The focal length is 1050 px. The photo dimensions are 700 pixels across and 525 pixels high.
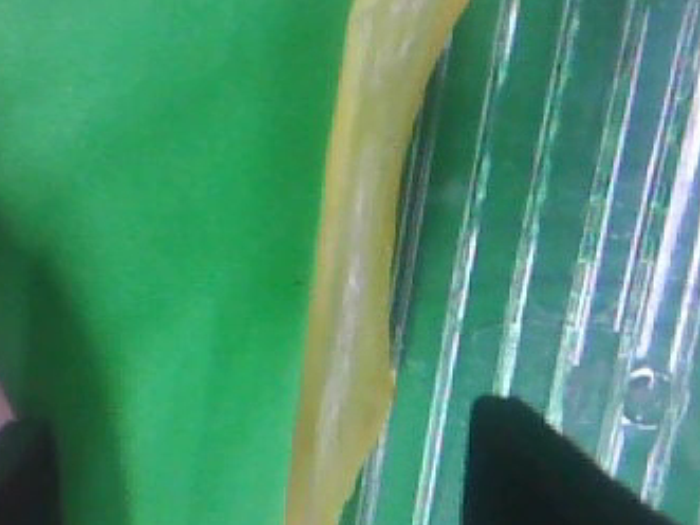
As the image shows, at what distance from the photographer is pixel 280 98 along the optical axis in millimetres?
198

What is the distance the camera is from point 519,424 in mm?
114

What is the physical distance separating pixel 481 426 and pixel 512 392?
0.344ft

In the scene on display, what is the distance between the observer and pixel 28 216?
203 millimetres

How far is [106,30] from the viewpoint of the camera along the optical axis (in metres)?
0.193

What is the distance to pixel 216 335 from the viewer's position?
8.34 inches

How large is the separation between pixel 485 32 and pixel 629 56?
26mm

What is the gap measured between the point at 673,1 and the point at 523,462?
4.74 inches

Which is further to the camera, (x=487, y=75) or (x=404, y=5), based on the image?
(x=487, y=75)

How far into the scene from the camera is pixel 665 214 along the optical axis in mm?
208

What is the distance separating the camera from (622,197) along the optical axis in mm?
207

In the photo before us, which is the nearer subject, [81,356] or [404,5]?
[404,5]

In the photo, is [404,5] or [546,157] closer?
[404,5]

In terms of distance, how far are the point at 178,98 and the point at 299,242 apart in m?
0.037

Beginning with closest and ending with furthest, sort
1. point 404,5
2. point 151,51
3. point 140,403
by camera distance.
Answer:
point 404,5 → point 151,51 → point 140,403

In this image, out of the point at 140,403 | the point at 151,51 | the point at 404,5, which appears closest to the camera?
the point at 404,5

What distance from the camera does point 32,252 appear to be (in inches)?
8.08

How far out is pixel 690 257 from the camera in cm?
21.0

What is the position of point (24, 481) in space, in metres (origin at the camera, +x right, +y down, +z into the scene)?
(-0.032, 0.021, 0.102)

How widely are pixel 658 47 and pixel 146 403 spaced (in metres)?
0.120

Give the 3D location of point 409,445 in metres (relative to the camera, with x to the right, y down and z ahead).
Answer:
(0.012, 0.037, 0.220)

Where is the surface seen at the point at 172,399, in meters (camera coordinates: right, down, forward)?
(-0.036, 0.028, 0.216)
